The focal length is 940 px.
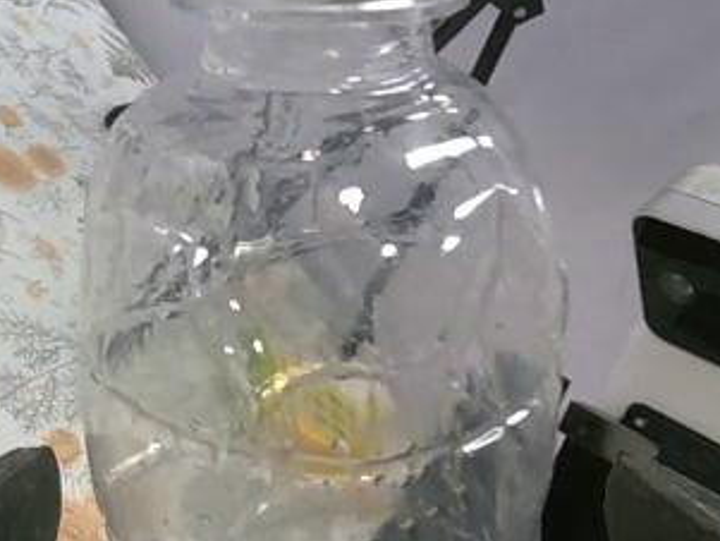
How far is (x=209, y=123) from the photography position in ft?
0.335

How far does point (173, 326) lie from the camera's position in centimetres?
10.0

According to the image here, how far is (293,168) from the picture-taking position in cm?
10.2

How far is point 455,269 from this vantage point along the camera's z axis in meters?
0.108

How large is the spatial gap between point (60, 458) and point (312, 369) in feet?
1.335

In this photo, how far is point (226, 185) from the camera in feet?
0.330

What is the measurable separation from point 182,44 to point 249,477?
0.808 meters

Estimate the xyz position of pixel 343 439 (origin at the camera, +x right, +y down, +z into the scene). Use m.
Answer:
(-0.002, 0.019, 0.107)

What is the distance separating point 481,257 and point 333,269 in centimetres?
1.9

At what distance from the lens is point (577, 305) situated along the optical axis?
2.480 ft

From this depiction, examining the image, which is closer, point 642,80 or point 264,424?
point 264,424

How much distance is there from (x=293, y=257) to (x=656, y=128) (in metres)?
0.667

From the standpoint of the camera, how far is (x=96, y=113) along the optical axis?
0.729 metres

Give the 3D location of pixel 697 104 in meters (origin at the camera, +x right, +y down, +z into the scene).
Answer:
(0.247, -0.120, 0.705)

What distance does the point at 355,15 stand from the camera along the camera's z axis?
100mm

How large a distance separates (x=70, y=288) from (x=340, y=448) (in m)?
0.493

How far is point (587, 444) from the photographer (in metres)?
0.232

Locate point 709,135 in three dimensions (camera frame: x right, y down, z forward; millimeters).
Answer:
(255, -98, 702)

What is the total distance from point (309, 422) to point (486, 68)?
1.722 feet
